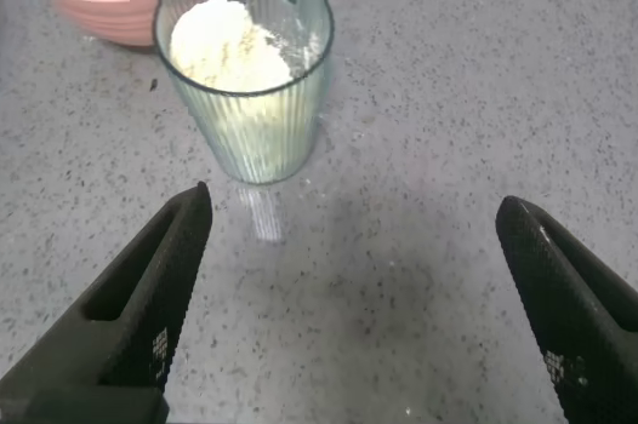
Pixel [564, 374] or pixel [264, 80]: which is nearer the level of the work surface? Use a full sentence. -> The one that's lower is pixel [264, 80].
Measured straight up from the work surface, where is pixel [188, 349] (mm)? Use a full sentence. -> Measured up from the work surface, pixel [188, 349] is at 0 millimeters.
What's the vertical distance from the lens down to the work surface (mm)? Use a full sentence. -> The camera is 251 millimeters above the work surface.
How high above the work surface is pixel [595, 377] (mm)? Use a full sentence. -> Measured up from the work surface, pixel [595, 377] is at 172 millimeters.
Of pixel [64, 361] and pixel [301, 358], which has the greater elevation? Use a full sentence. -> The one that's higher is pixel [64, 361].
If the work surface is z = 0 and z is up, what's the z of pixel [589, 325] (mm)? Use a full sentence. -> Relative to the work surface, the height of pixel [589, 325] is 173 millimeters.
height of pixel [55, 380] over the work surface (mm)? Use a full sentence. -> Measured up from the work surface, pixel [55, 380] is at 181 millimeters.
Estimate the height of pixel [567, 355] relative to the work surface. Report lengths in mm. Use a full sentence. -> Pixel [567, 355] is 164 millimeters above the work surface.
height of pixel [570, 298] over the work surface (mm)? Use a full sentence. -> Pixel [570, 298] is 169 millimeters above the work surface.
